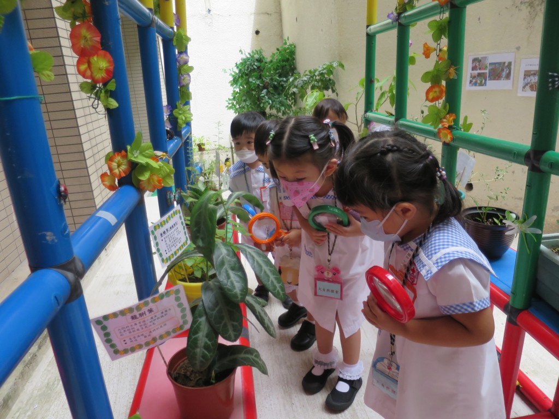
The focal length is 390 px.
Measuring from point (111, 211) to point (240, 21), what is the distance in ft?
21.4

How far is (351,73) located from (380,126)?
2.12 meters

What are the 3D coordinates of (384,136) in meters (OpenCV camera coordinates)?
(0.28, -0.19, 1.03)

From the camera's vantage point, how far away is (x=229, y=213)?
2156 mm

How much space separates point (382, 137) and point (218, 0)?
21.3 ft

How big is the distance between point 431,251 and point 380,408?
0.63 meters

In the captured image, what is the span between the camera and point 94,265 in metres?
2.70

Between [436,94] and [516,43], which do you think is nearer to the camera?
[436,94]

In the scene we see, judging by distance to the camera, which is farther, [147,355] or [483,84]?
[483,84]

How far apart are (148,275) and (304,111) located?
3196 millimetres

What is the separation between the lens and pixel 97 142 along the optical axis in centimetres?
274

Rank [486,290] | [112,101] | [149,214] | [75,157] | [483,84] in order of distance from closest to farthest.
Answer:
[486,290]
[112,101]
[75,157]
[483,84]
[149,214]

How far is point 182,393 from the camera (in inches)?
44.1

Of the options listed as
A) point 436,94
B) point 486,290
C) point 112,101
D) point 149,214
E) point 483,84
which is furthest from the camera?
point 149,214

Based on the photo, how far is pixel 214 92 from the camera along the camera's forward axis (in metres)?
6.84

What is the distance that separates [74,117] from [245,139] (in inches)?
43.4

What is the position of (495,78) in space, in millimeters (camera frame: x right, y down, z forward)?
(1621, -981, 2902)

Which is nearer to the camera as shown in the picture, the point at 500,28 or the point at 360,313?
the point at 360,313

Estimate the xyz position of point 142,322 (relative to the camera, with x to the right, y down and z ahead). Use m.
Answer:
(-0.34, 0.28, 0.95)

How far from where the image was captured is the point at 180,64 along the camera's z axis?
2.38m

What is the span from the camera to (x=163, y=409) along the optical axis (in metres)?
1.25

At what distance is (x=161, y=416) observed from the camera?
1.22 m

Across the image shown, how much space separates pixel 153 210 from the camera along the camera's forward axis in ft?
12.9
